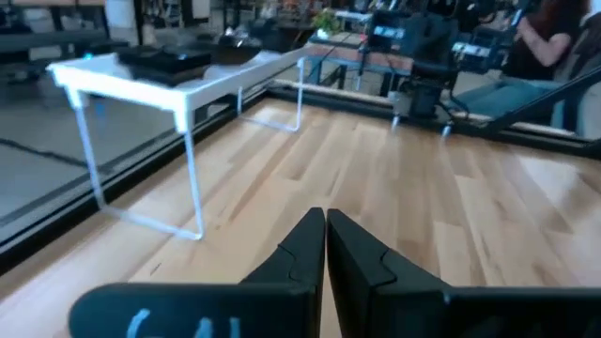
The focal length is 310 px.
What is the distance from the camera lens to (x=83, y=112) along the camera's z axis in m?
0.279

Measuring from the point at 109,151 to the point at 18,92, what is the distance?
6.122 feet

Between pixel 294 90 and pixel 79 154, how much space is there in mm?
2214

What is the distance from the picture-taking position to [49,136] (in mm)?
2434

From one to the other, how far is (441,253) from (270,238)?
0.188 metres

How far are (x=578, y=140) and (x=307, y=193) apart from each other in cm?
61.4

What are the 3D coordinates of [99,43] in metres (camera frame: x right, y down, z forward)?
(-2.214, -1.401, 3.272)

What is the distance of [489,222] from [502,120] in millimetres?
331

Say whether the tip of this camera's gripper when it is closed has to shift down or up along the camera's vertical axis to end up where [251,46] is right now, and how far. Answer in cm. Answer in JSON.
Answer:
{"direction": "up", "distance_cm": 15.9}

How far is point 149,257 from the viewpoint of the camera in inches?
11.30

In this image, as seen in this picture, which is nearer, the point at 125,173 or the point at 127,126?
the point at 125,173

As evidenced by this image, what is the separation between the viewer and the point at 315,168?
18.48 inches

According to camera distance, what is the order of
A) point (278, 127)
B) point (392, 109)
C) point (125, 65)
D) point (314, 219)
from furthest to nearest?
point (392, 109), point (278, 127), point (125, 65), point (314, 219)

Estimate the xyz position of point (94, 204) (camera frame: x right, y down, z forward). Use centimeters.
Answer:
(-22.7, 3.5, 32.9)

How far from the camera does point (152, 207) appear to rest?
1.153ft

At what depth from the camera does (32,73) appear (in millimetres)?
3287

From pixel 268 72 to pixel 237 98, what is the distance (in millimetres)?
260

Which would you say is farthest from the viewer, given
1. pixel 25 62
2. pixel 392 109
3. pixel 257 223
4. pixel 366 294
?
pixel 25 62

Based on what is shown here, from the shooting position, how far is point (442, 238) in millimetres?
356

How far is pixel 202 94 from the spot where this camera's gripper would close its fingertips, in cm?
18.3

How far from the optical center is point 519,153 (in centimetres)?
59.7

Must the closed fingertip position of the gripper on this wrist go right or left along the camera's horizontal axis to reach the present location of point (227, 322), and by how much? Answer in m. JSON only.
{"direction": "left", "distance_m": 0.019}

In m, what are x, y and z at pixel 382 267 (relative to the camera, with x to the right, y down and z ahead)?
(0.017, 0.020, 0.065)

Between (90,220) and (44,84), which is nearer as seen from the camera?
(90,220)

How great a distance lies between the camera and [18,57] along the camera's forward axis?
3.143 m

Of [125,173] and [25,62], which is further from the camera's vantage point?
[25,62]

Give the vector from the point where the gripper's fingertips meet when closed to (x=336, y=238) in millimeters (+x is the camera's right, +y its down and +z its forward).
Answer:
(-1, 0, -24)
